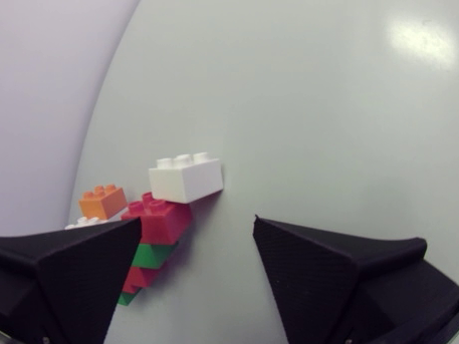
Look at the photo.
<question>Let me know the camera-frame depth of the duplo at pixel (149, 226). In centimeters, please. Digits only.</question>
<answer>12.5</answer>
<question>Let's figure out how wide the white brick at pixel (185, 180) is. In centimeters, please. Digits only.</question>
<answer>2.7</answer>
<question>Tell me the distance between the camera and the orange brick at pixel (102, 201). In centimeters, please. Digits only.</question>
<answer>17.7</answer>
